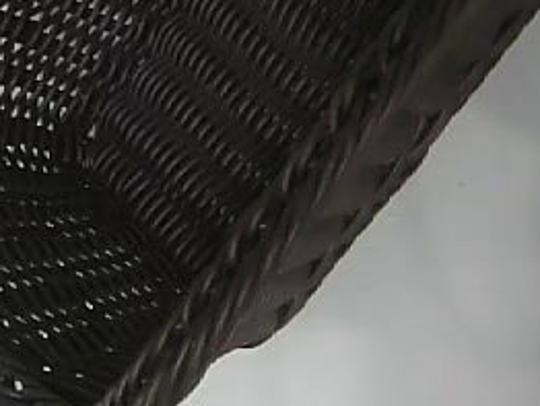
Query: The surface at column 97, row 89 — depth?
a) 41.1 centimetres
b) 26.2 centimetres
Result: a
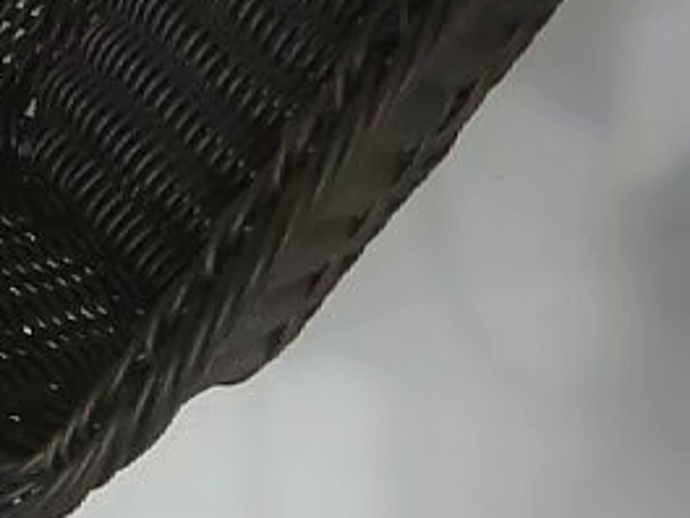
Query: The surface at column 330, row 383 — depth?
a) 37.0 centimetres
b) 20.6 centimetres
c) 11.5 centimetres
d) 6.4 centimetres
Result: a
